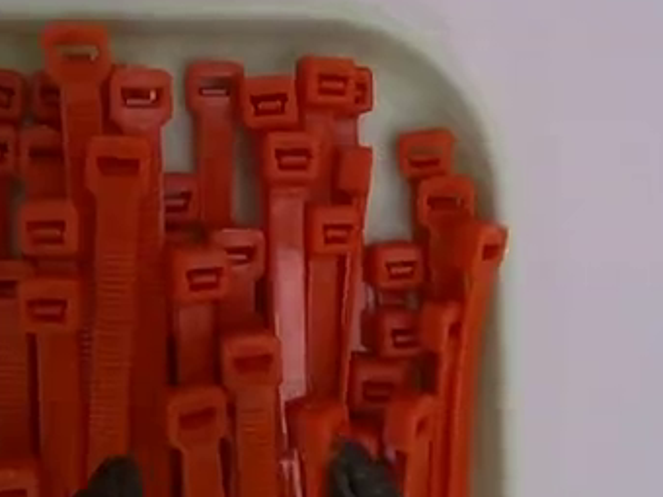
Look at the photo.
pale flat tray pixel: (451, 69)
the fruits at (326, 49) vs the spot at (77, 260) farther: not in this picture
